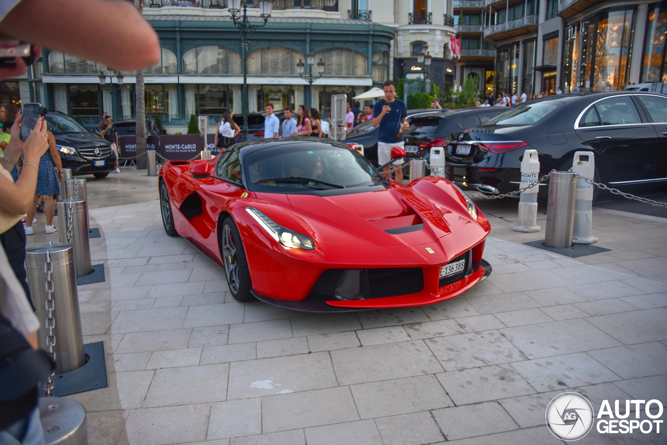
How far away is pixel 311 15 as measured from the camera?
35.5 meters

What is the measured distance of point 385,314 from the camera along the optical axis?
388cm

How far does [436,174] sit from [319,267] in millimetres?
4958

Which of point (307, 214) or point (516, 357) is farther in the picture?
point (307, 214)

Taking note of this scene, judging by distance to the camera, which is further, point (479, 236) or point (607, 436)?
point (479, 236)

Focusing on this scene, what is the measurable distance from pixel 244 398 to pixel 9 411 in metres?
2.01

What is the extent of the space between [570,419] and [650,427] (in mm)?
361

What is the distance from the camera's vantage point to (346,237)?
3.58 meters

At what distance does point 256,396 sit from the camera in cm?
277

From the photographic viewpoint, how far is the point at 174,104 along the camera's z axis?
106 ft

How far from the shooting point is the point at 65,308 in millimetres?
3010

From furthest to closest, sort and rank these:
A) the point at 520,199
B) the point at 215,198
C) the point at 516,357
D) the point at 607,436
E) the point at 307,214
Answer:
the point at 520,199, the point at 215,198, the point at 307,214, the point at 516,357, the point at 607,436

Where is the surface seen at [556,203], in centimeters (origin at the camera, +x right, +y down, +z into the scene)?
(246, -21, 541)

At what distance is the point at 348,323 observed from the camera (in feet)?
12.2

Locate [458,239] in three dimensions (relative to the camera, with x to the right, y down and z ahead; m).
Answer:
(0.99, 0.14, 3.89)

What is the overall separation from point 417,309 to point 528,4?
5184 cm

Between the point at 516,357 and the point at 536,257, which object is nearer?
the point at 516,357

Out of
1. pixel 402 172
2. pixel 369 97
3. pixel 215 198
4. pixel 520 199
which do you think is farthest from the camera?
pixel 369 97

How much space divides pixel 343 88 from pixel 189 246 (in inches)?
1153

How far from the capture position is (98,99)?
3188 centimetres

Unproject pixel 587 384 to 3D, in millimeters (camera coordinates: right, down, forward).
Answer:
(1454, 927, 2807)

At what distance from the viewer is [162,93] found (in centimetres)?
3212

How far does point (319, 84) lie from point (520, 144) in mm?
27701
